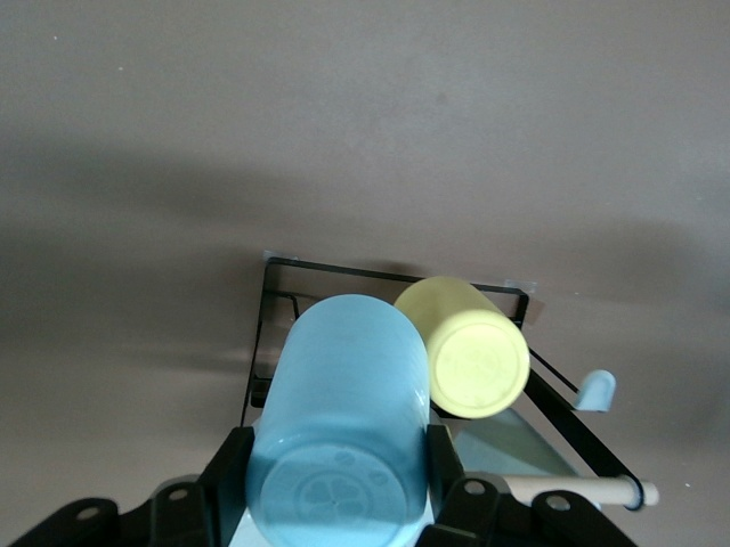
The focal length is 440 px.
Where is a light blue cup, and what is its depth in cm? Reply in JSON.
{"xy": [335, 478], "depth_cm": 12.2}
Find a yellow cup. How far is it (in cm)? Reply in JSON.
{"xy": [477, 350], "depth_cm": 22.1}
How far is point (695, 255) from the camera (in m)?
0.419
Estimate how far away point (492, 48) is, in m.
0.330
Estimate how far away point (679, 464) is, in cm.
50.4
